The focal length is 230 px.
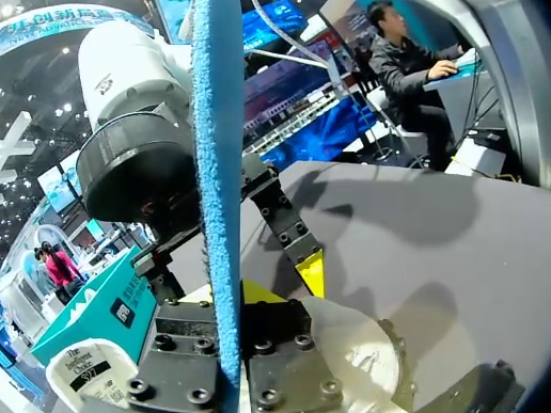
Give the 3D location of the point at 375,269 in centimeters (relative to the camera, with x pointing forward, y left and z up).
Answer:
(23.9, -11.8, -7.3)

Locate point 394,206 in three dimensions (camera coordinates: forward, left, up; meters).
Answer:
(0.309, -0.181, -0.002)

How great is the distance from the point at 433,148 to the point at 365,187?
3.900 ft

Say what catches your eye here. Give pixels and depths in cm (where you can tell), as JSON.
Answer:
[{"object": "insole", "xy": [214, 102], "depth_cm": 4.3}, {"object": "sneaker", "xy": [358, 348]}]

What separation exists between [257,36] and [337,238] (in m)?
2.531

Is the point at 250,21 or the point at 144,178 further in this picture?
the point at 250,21

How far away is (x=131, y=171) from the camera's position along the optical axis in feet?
0.286

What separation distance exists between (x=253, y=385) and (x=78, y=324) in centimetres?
38.0

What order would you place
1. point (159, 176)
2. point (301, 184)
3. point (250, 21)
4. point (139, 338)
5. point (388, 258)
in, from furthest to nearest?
point (250, 21), point (301, 184), point (139, 338), point (388, 258), point (159, 176)

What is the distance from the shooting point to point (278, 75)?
2.224 meters

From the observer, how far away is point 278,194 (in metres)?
0.148

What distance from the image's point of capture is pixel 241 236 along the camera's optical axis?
0.574 m

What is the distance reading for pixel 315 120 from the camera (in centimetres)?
233.4

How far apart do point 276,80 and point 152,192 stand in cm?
255.2

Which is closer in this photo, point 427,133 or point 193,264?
point 193,264

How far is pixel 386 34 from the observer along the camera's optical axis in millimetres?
936

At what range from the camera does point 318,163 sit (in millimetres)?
707

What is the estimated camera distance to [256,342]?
0.065 metres
